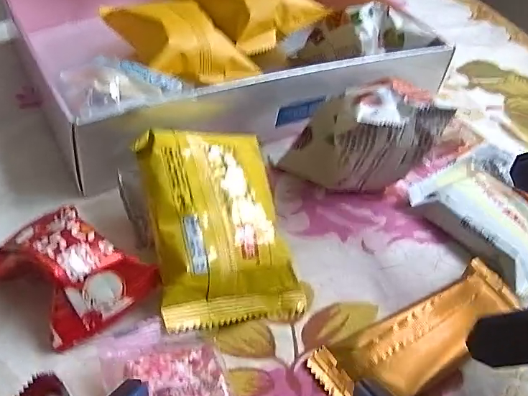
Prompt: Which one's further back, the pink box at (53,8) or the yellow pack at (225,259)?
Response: pink box

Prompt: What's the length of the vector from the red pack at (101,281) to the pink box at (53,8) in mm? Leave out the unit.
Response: 260

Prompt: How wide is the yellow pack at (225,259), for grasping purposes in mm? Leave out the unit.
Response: 51

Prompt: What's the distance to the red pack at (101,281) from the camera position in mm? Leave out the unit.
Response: 198

